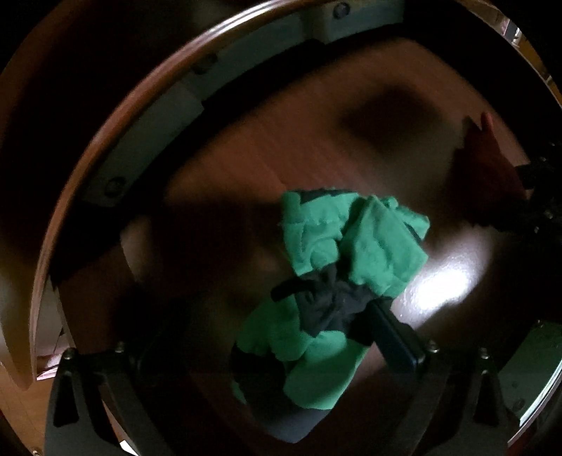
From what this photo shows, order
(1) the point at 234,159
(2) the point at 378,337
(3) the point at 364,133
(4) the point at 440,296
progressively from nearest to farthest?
(2) the point at 378,337 < (4) the point at 440,296 < (3) the point at 364,133 < (1) the point at 234,159

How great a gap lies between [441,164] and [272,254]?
0.445ft

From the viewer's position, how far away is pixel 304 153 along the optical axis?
0.138m

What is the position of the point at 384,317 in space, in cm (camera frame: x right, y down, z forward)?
(4.6, 3.3, 7.8)

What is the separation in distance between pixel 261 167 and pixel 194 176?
0.184 feet

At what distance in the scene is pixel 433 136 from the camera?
11.3cm

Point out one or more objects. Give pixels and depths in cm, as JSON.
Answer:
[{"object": "drawer", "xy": [281, 147], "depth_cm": 14.3}, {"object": "bright glare", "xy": [438, 287], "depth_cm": 10.4}]

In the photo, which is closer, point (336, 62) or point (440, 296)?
point (440, 296)

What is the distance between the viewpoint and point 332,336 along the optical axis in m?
0.082

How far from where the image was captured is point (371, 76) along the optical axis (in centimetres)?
12.8

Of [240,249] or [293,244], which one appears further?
[240,249]

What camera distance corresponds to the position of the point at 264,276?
13.6cm

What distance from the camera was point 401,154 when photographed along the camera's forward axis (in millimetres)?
119

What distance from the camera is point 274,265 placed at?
13.5 cm

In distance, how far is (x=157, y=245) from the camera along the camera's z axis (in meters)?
0.160

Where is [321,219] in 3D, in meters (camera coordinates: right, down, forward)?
(0.019, -0.008, 0.084)

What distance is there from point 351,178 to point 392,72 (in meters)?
0.118

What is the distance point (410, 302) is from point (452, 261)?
0.040 metres
